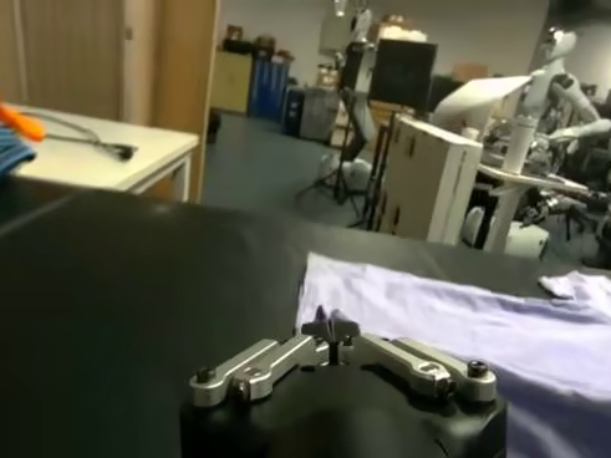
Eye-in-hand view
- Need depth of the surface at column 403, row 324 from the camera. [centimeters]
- It's 40.2 centimeters away.
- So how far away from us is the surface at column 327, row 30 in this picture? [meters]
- I'd estimate 6.885 meters.
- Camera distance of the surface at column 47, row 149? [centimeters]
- That's 79.7 centimeters.
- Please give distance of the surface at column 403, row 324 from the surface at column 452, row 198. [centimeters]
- It comes to 103.1 centimeters.
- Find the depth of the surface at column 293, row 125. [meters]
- It's 6.667 meters away.
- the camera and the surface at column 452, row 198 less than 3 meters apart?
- Yes.
